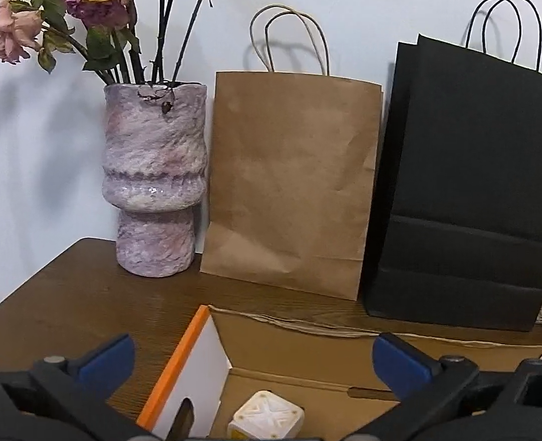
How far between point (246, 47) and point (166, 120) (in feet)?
0.53

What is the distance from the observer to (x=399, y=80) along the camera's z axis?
404mm

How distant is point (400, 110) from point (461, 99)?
0.235ft

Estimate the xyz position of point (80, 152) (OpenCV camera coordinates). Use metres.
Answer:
(-0.303, -0.113, 0.537)

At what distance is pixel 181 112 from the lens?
397 mm

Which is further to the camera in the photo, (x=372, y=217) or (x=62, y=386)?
(x=372, y=217)

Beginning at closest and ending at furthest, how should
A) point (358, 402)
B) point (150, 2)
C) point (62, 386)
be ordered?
point (62, 386)
point (358, 402)
point (150, 2)

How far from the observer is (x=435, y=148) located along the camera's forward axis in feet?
1.22

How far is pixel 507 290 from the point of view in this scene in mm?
403

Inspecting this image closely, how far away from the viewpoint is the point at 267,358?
12.09 inches

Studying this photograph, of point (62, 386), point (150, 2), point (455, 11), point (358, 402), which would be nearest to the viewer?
point (62, 386)

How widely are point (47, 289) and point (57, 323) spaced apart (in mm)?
80

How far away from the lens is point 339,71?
45.8cm

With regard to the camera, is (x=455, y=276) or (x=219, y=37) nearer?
(x=455, y=276)

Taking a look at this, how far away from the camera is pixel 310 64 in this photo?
460 mm

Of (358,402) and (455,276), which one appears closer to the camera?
(358,402)

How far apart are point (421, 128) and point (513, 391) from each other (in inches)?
13.50

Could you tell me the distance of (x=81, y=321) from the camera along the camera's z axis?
356 mm

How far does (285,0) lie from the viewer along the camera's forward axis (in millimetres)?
433

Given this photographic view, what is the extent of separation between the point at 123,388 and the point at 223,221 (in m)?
0.26

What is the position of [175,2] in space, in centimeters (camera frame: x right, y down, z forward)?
(-12.9, -30.5, 44.5)

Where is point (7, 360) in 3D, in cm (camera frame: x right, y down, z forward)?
(-25.4, 13.2, 27.6)

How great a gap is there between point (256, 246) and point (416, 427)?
414 millimetres
